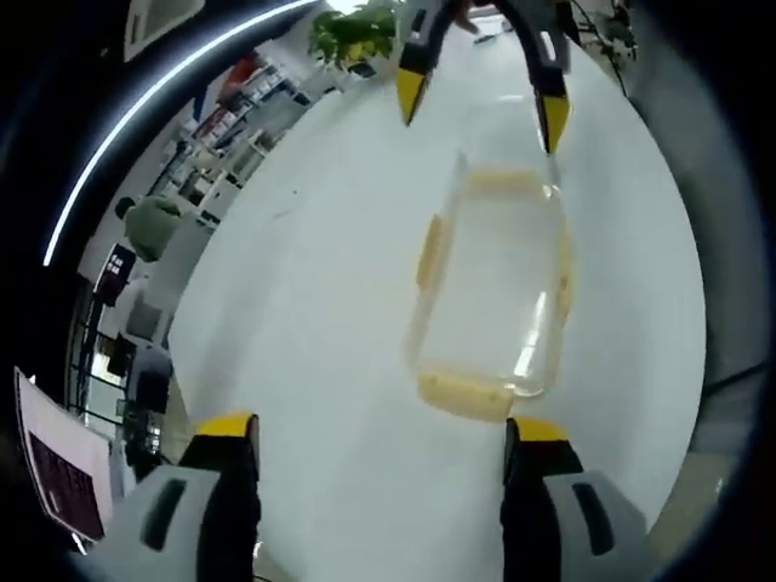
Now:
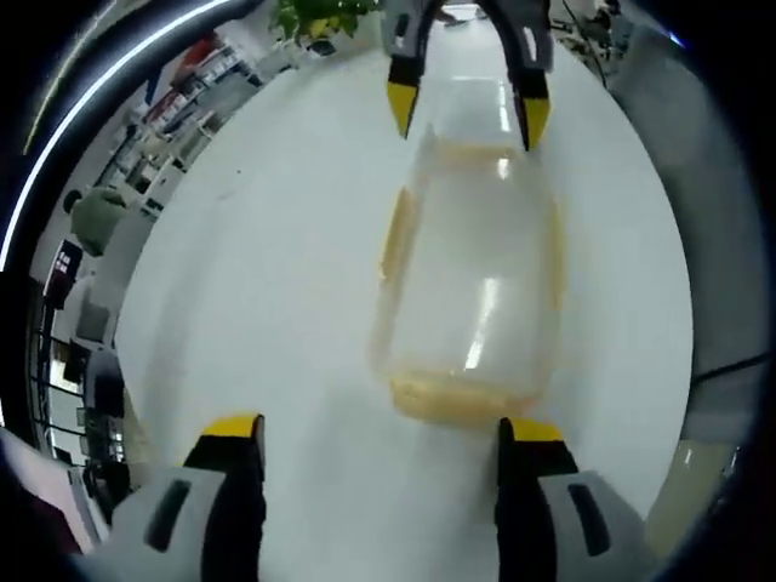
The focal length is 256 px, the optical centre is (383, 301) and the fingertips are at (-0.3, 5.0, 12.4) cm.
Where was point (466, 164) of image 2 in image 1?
[493, 188]
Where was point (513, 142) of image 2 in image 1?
[536, 164]
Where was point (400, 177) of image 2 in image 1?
[435, 202]
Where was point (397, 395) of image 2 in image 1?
[426, 392]
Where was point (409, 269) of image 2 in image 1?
[441, 281]
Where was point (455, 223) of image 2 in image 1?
[482, 242]
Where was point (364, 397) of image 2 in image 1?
[398, 393]
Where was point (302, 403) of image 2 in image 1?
[343, 399]
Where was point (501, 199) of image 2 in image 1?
[523, 219]
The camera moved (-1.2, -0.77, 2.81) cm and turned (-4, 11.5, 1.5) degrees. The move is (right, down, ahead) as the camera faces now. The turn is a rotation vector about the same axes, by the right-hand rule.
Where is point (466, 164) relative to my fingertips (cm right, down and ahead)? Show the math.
In image 1: (493, 188)
Lens distortion: too large to triangulate
Depth ≈ 18.5 cm
Right of the camera ≈ 7.0 cm
Down from the camera ≈ -11.5 cm
Offset = (right, down, depth) − fingertips = (7.0, -11.5, 18.5) − (-0.3, 5.0, 12.4) = (7.3, -16.5, 6.1) cm
Between the fingers? no
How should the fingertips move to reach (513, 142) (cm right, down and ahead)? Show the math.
In image 1: (536, 164)
Lens distortion: too large to triangulate
Depth ≈ 17.6 cm
Right of the camera ≈ 11.8 cm
Down from the camera ≈ -14.4 cm
Offset = (right, down, depth) − fingertips = (11.8, -14.4, 17.6) − (-0.3, 5.0, 12.4) = (12.1, -19.4, 5.2) cm
Between the fingers? no
